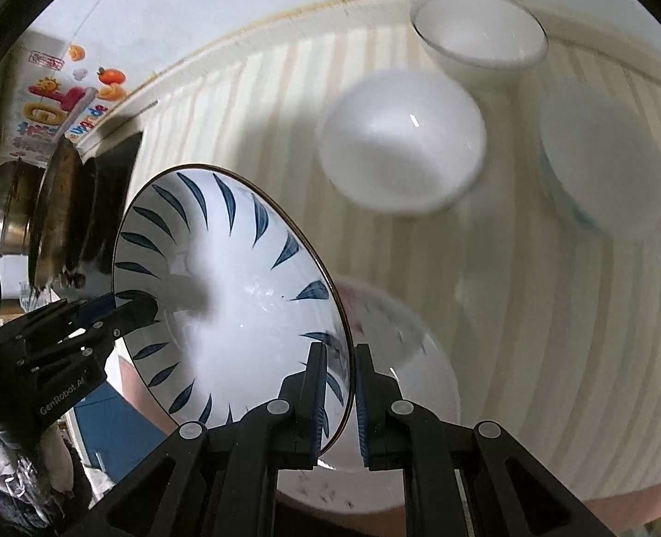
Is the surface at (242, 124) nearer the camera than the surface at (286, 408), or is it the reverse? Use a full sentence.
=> From the camera's viewpoint, the closer of the surface at (242, 124) and the surface at (286, 408) is the surface at (286, 408).
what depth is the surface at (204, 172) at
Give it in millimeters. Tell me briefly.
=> The depth at the surface at (204, 172) is 127 mm.
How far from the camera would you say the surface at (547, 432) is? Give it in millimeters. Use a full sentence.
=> The camera's distance to the surface at (547, 432) comes out to 155 mm.
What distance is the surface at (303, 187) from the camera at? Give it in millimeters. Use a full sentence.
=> From the viewpoint of this photo, the surface at (303, 187) is 250 mm away.
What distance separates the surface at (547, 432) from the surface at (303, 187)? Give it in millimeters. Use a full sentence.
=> The Euclidean distance from the surface at (547, 432) to the surface at (303, 187) measures 303 mm.
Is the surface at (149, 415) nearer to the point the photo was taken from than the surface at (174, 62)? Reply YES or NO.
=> NO
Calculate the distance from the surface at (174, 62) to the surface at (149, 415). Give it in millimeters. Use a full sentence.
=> The real-world distance between the surface at (174, 62) and the surface at (149, 415) is approximately 548 mm.
